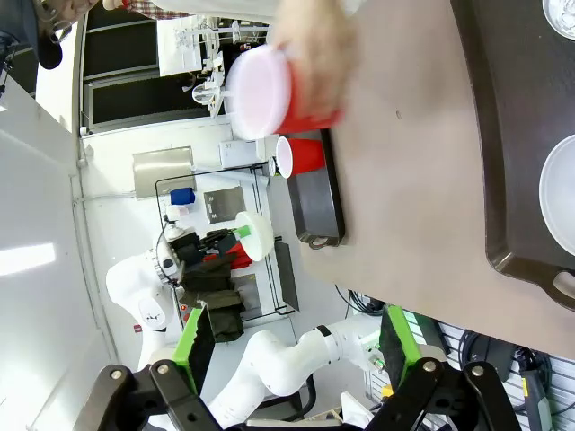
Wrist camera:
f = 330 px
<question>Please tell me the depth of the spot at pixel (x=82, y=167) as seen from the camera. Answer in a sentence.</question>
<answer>The camera sees the spot at pixel (x=82, y=167) at a depth of 3.610m.</answer>
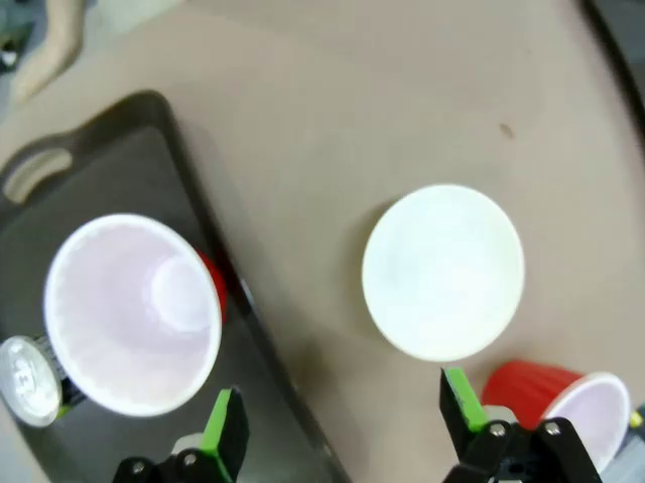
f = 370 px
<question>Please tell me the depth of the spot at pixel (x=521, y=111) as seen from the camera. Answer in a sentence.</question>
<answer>The camera sees the spot at pixel (x=521, y=111) at a depth of 0.272m.</answer>
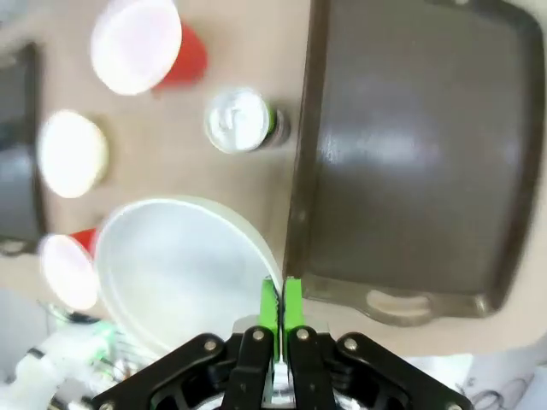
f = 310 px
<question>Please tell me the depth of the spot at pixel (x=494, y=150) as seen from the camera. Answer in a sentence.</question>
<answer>The camera sees the spot at pixel (x=494, y=150) at a depth of 0.289m.</answer>
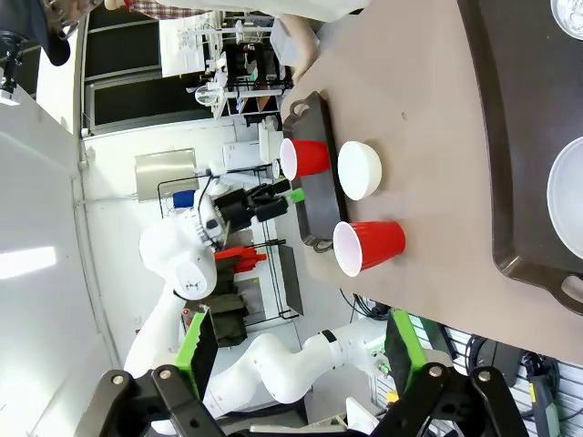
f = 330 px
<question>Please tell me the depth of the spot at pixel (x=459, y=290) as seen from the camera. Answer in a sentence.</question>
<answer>The camera sees the spot at pixel (x=459, y=290) at a depth of 0.463m.</answer>
